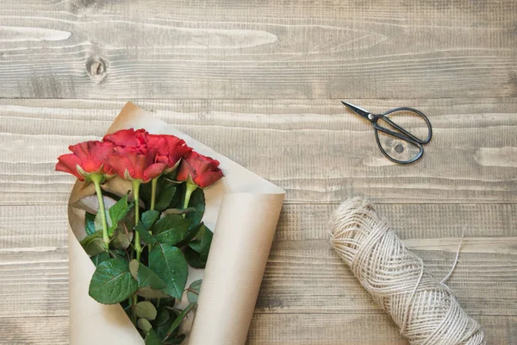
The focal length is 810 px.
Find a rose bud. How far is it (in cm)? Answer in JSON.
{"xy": [137, 163], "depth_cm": 89.4}
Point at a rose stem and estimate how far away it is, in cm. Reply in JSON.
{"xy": [136, 233], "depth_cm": 91.8}
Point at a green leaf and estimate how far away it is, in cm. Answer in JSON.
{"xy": [170, 268], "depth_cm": 90.9}
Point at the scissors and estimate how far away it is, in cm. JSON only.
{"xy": [395, 126], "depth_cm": 105.4}
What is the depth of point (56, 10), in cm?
107.7
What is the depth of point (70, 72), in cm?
107.0
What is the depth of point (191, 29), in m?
1.07
